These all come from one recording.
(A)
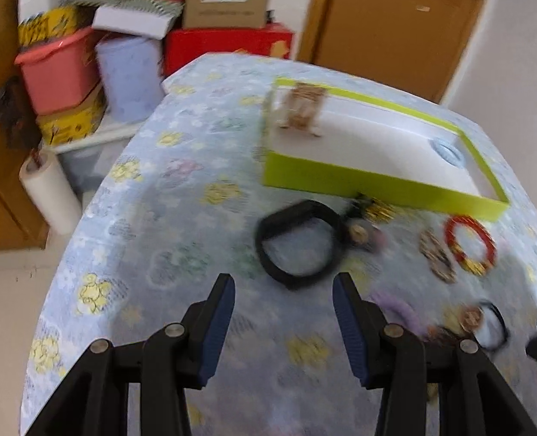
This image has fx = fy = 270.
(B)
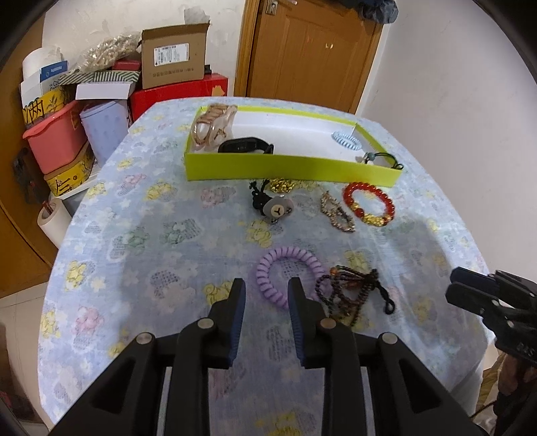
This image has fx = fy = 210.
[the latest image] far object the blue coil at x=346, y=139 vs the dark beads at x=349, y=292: blue coil
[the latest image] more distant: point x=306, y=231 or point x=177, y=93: point x=177, y=93
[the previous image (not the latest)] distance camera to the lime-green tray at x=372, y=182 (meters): 0.196
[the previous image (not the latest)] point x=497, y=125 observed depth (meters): 0.890
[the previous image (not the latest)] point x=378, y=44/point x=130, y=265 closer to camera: point x=130, y=265
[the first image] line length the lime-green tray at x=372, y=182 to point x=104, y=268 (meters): 0.204
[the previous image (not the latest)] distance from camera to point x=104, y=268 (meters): 0.145
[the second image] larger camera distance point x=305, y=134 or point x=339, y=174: point x=305, y=134
